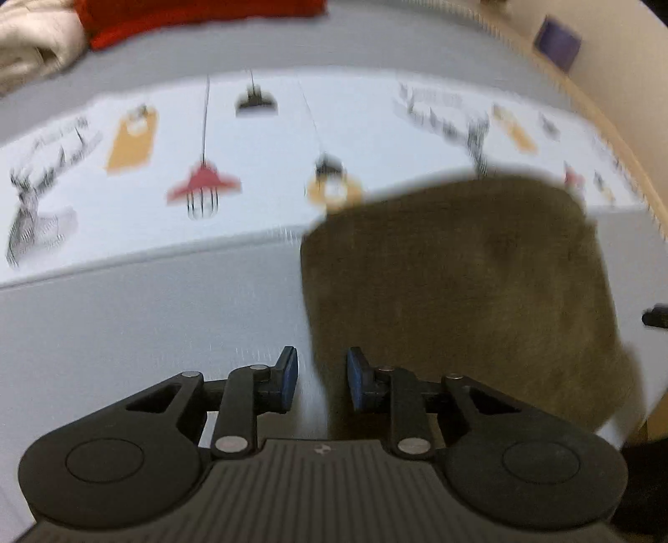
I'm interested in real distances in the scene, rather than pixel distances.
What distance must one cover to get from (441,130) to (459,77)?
0.265m

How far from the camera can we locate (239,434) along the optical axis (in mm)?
65

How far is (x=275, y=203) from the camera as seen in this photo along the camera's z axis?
0.967 ft

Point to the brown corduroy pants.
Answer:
[459,284]

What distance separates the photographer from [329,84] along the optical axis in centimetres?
41.1

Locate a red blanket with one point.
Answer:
[188,16]

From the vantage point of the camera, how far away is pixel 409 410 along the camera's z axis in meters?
0.077

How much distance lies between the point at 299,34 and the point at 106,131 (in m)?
0.443

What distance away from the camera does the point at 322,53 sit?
465 millimetres

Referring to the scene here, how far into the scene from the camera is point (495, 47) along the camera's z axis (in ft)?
2.425

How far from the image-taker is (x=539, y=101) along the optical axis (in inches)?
22.41

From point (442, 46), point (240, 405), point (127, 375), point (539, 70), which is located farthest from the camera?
point (539, 70)

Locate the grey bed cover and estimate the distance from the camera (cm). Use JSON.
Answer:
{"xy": [146, 317], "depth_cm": 22.6}

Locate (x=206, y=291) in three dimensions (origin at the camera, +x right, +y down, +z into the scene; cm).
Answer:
(-10.1, 0.8, 24.5)

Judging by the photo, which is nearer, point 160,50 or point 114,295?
point 114,295

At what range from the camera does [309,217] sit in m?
0.293

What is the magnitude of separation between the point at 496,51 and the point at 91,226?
3.837 feet

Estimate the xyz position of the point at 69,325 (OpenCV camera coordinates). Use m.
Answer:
(-0.234, 0.040, 0.206)

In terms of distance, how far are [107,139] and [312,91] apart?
29.8cm

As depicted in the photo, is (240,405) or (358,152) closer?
(240,405)
